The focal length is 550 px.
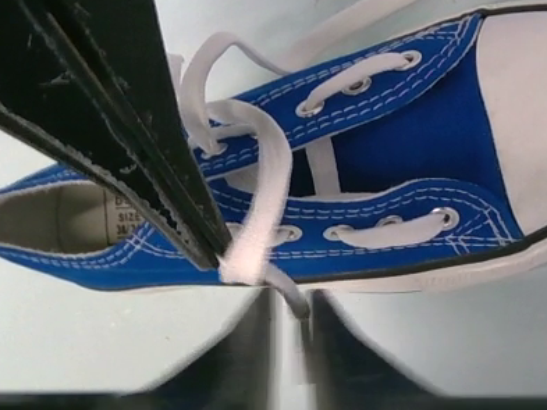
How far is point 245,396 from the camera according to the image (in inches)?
3.06

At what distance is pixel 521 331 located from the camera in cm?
19.1

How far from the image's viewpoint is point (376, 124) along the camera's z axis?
17.1 centimetres

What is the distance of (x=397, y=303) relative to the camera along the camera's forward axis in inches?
8.31

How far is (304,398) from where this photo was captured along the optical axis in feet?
0.744

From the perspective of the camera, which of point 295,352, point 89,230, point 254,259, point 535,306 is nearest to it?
point 254,259

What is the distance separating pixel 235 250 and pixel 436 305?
101 millimetres

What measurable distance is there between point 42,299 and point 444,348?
0.693 ft

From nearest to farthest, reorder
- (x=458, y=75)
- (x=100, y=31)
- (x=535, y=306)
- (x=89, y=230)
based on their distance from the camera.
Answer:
(x=100, y=31) → (x=458, y=75) → (x=535, y=306) → (x=89, y=230)

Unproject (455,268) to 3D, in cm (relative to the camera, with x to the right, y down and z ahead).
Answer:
(6.1, 2.1, 17.8)

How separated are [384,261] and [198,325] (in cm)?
10.5

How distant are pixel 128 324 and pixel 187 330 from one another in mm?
34

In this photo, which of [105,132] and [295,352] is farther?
[295,352]

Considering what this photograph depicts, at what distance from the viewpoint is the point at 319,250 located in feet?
0.592

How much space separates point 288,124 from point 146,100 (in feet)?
0.223

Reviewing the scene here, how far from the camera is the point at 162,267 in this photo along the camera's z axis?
0.639 ft

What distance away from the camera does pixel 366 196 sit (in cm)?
16.4

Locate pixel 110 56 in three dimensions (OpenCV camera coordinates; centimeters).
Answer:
(-3.0, -2.7, 10.3)

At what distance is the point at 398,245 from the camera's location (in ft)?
0.548

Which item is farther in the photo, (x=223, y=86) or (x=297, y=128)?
(x=223, y=86)

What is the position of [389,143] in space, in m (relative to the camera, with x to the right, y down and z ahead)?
(0.036, -0.019, 0.170)

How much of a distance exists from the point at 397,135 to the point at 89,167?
9.6 centimetres

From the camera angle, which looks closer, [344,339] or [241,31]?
[344,339]
